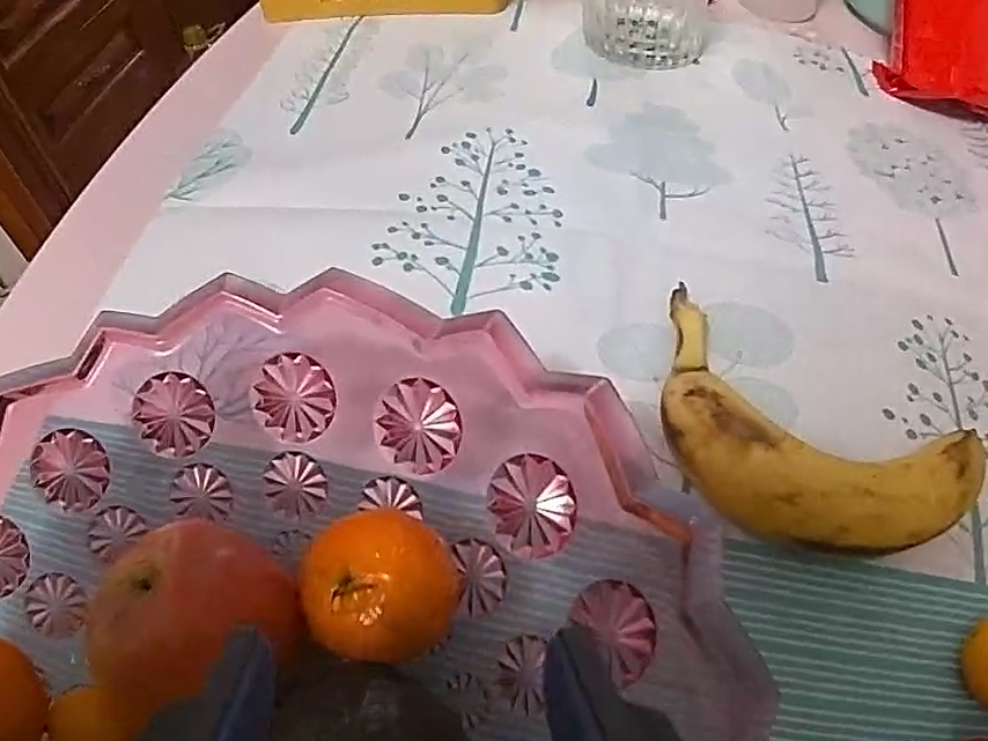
Input: Would you say the small orange fruit at (381, 585) is wider than 100 millimetres? Reply YES or NO.
Output: NO
Input: Based on this photo, what's the distance between the banana at (760, 475) and the small orange fruit at (381, 585) (millimeters)?
Output: approximately 126 millimetres
